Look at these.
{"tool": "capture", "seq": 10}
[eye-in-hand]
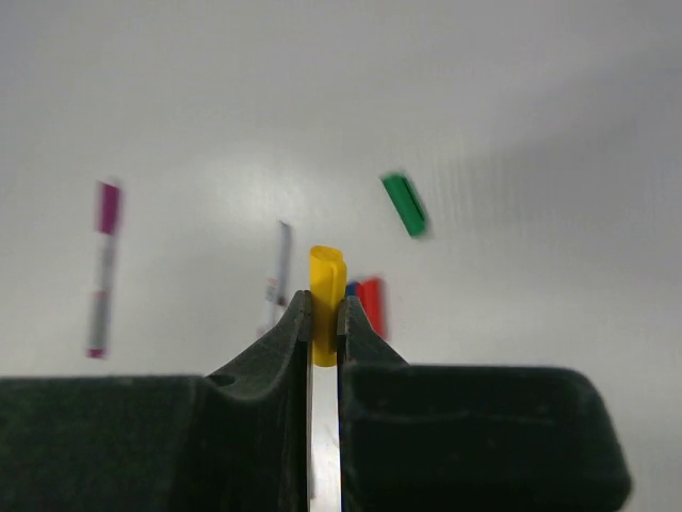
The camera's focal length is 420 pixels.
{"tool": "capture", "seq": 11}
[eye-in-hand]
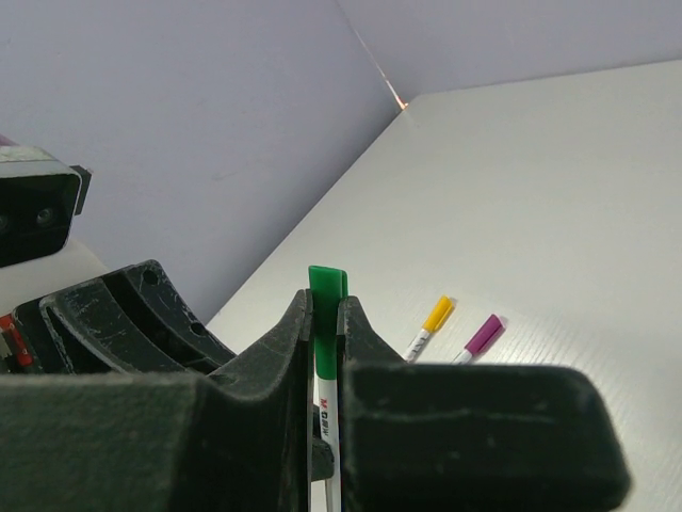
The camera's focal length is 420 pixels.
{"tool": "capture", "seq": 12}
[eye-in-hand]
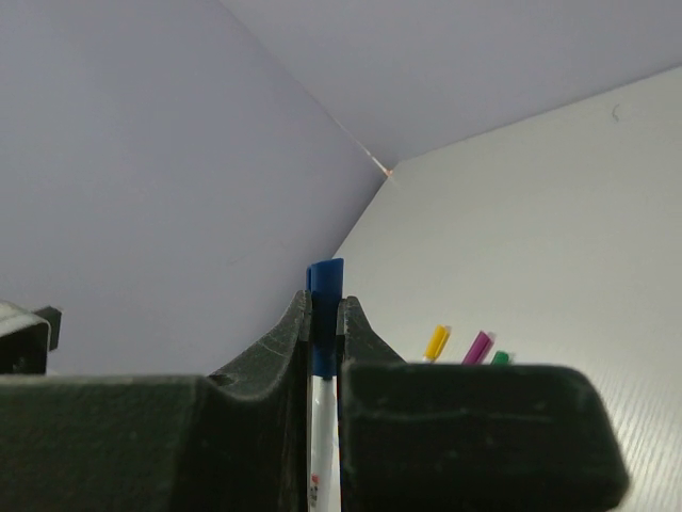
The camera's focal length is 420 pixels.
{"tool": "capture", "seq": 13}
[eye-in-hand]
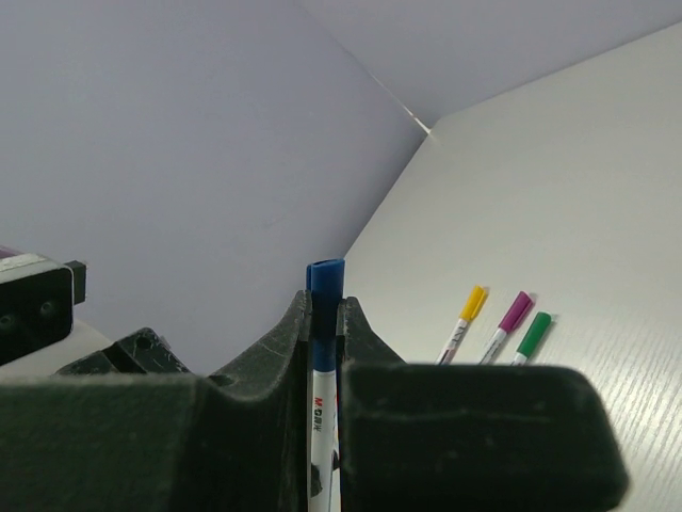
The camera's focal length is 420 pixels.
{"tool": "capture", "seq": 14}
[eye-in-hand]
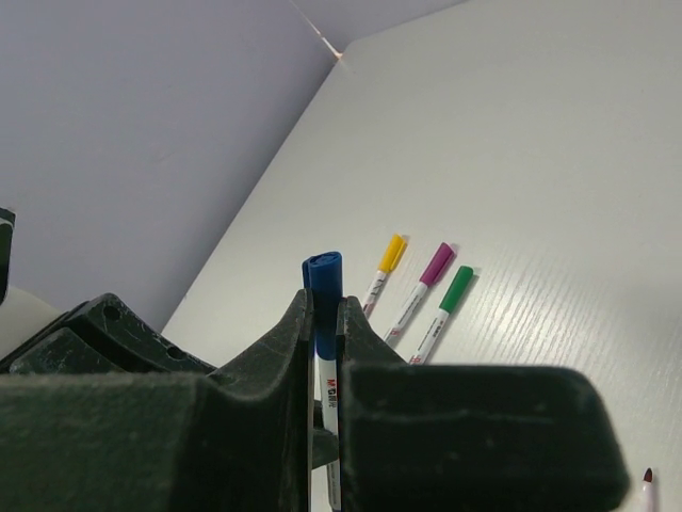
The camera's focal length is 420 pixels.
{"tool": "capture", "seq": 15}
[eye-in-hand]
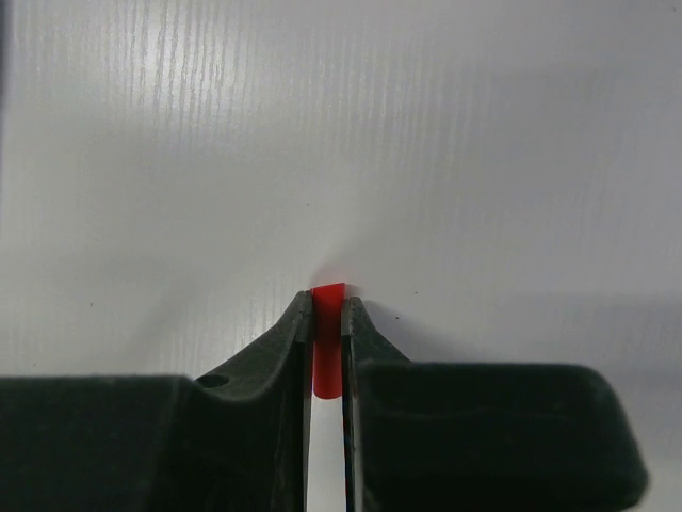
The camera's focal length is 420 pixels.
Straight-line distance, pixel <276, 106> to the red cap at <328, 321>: 7.7 centimetres.
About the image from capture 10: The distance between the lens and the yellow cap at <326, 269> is 13.5 centimetres.
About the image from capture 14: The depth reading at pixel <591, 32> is 40.4 centimetres.
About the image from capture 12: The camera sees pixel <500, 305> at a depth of 43.9 centimetres.
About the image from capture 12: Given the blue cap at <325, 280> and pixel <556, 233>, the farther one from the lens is pixel <556, 233>.
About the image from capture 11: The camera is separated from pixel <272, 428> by 6.1 centimetres.
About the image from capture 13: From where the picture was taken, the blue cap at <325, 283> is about 14.1 centimetres away.
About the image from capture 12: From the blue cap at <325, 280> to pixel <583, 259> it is 34.9 centimetres.
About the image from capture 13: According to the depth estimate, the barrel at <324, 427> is 15.7 centimetres from the camera.
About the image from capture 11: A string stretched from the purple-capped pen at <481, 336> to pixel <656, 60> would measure 41.0 centimetres.
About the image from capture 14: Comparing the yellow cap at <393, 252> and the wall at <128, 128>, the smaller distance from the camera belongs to the yellow cap.
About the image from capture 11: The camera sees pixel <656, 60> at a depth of 49.3 centimetres.
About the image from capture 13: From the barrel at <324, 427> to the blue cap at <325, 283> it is 5.7 centimetres.
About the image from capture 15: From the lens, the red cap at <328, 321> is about 14.5 centimetres away.
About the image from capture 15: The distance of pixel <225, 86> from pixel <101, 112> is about 4.9 centimetres.
